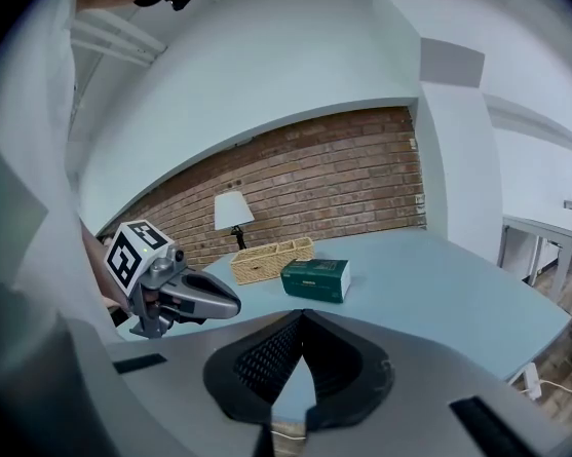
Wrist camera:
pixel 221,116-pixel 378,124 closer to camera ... pixel 378,124
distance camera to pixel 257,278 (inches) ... 21.1
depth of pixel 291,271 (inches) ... 14.7
